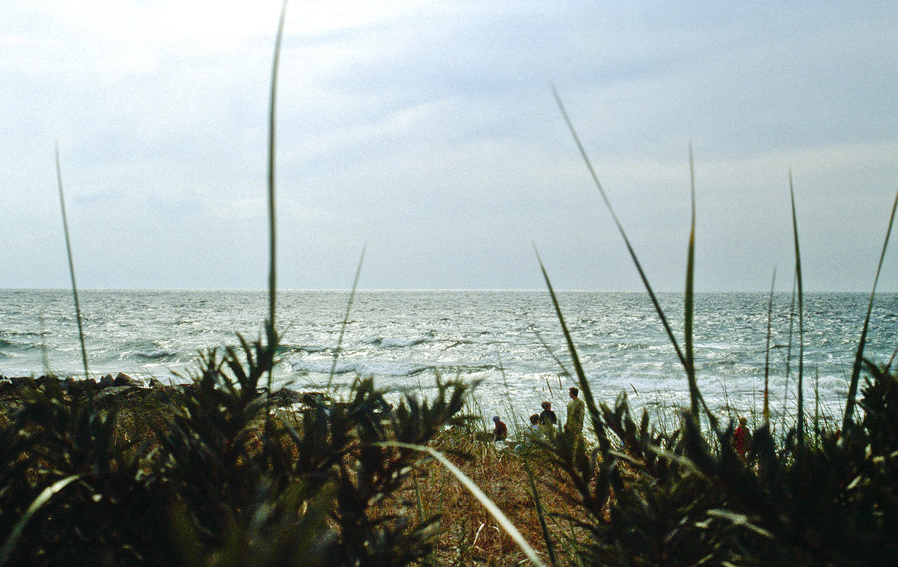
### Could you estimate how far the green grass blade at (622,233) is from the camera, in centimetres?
about 68.8 cm

